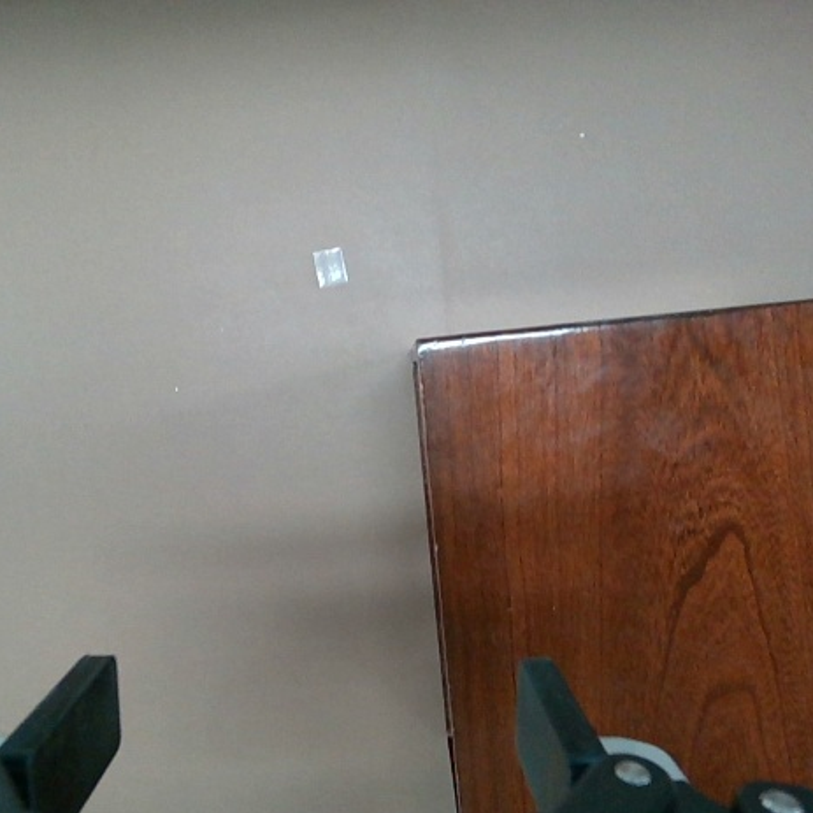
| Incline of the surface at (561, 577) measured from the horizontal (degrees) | 0 |
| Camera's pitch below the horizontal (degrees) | 86 |
